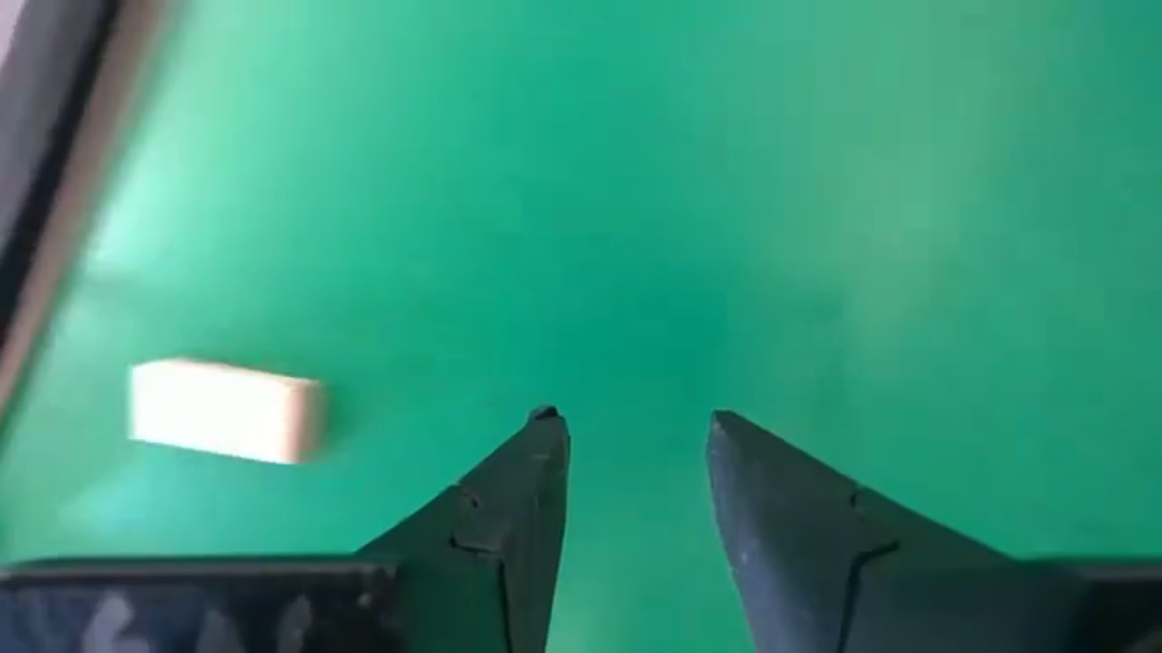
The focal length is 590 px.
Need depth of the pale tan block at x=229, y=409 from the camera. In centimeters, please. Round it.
About 23 cm.
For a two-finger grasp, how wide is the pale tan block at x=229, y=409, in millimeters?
Maybe 36 mm.
